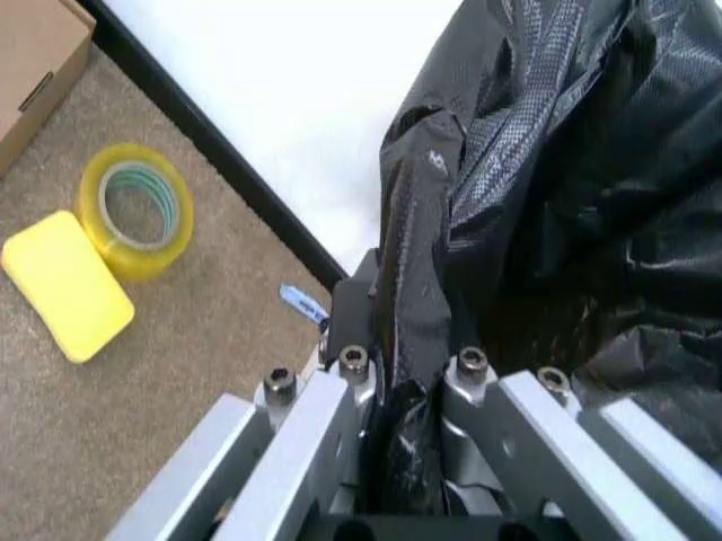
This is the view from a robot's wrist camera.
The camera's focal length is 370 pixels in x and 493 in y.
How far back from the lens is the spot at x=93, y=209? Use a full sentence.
From where the picture was taken, the spot at x=93, y=209 is about 40.3 centimeters away.
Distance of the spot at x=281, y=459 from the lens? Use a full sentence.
The distance from the camera to the spot at x=281, y=459 comes out to 6.6 centimeters.
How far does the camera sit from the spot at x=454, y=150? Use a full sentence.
In this image, the depth of the spot at x=454, y=150 is roughly 11.4 centimeters.
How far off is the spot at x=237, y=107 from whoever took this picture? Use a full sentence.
The estimated depth of the spot at x=237, y=107 from the camera is 49.5 centimeters.
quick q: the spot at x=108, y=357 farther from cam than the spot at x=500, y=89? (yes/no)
yes
